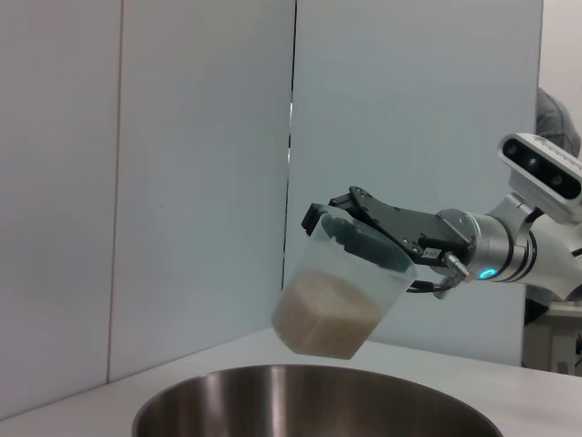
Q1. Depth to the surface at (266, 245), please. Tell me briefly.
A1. Around 95.6 centimetres.

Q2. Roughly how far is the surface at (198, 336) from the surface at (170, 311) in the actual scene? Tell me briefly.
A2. roughly 7.6 centimetres

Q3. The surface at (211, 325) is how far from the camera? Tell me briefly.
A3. Approximately 82.7 centimetres.

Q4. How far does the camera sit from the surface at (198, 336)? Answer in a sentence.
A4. I'd estimate 80.1 centimetres.

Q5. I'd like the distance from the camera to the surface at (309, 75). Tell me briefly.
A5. 100.4 centimetres, roughly.

